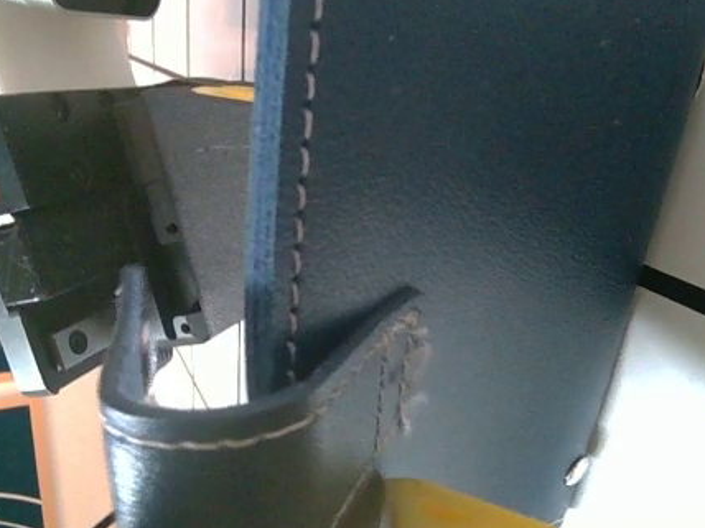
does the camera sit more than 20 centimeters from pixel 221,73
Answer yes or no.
yes
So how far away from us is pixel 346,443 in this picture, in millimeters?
63 millimeters
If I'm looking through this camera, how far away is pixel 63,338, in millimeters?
149 millimeters
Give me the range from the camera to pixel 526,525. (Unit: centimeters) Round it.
7 centimeters
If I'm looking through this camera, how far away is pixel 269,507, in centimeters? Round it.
5 centimeters
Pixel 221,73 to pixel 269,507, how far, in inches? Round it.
12 inches
